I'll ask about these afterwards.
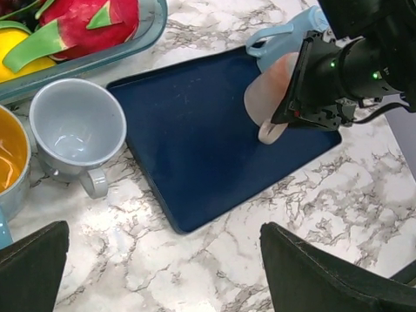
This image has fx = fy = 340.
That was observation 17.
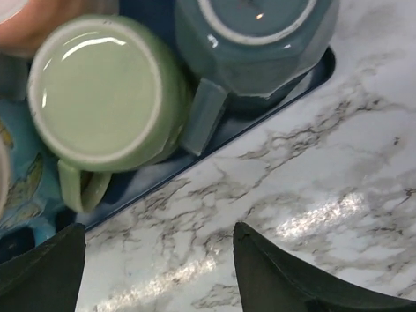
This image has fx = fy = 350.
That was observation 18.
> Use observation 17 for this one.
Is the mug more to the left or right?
left
